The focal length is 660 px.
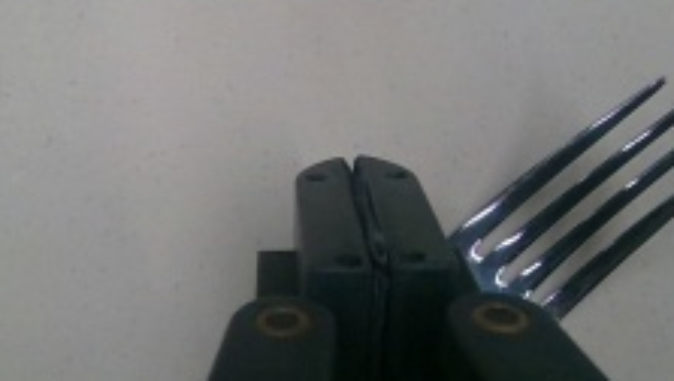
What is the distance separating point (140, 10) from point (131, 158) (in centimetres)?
3.1

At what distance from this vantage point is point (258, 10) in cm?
13.3

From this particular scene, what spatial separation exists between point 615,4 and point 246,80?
0.251 feet

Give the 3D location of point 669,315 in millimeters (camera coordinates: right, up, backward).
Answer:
(62, -23, -128)

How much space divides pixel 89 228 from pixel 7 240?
0.02 metres

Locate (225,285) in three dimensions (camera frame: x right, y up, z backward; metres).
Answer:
(-0.022, -0.018, -0.125)

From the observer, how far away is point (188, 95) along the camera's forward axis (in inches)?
5.12

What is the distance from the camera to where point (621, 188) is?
0.13 meters

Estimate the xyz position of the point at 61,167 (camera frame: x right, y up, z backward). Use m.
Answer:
(-0.055, 0.005, -0.127)

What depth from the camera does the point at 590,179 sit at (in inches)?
5.16

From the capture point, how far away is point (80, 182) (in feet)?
0.41

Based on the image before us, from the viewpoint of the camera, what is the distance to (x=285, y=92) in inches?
5.16

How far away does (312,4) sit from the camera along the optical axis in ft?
0.44

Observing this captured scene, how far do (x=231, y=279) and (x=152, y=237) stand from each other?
0.057ft

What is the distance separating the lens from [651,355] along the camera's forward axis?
0.416 feet

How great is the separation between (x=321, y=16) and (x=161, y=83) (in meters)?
0.04

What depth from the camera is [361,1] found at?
0.13 meters
